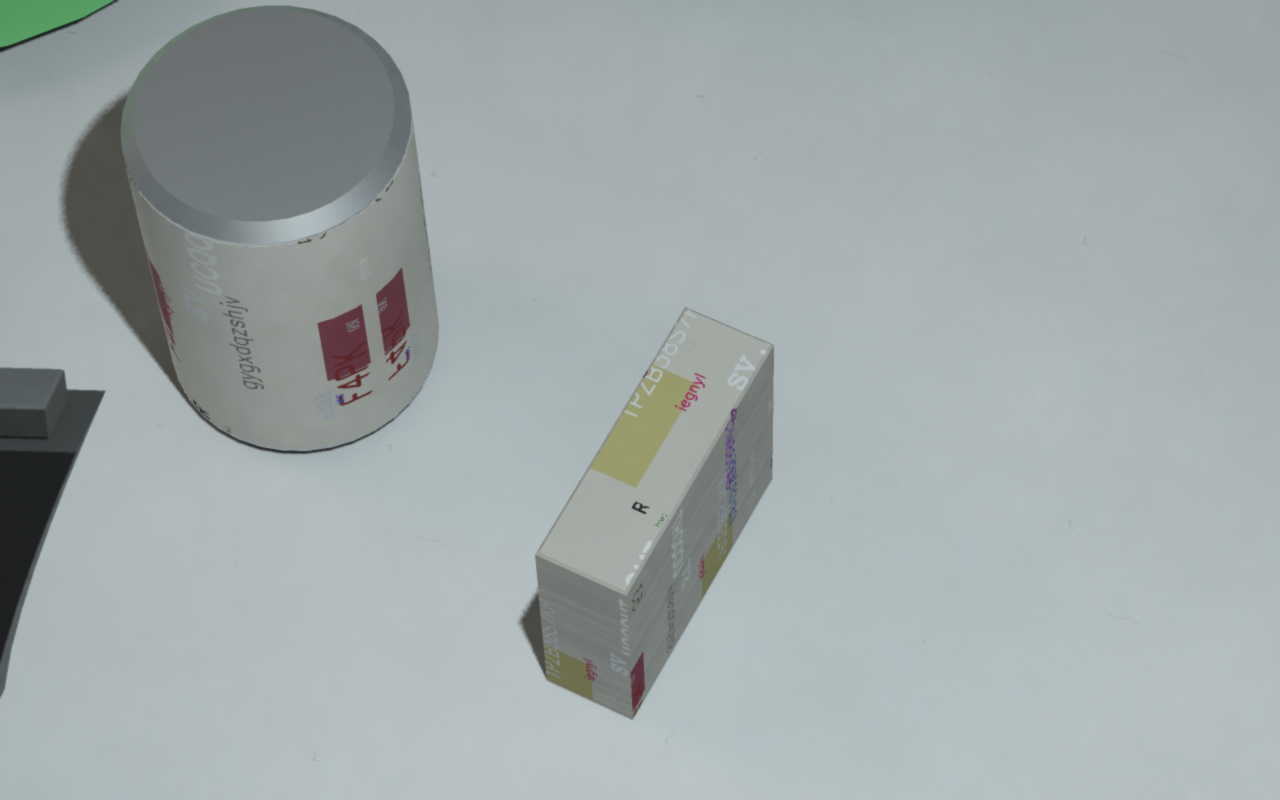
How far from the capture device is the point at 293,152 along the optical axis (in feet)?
3.180

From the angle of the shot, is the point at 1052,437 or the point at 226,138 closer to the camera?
the point at 226,138

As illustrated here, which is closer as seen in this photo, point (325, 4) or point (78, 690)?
point (78, 690)

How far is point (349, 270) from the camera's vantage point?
981mm

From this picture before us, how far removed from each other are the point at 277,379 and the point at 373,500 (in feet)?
0.160

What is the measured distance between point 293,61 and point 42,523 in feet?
1.286

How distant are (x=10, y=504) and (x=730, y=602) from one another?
43.9 centimetres

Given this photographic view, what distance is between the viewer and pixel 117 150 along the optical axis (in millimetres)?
1105

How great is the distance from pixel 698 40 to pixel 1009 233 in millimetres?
111

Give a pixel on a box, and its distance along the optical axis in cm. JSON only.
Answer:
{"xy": [657, 512], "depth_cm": 96.0}

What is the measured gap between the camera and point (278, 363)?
1.009 meters

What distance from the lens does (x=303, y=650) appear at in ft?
3.348

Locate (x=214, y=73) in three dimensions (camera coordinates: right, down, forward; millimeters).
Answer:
(-108, -83, 982)

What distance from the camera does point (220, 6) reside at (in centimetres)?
113.1

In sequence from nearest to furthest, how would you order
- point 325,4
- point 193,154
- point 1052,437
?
point 193,154
point 1052,437
point 325,4

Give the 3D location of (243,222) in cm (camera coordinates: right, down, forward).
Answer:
(-9.9, -4.4, 95.9)

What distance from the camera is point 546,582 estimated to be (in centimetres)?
96.5

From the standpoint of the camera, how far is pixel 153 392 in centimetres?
106.3
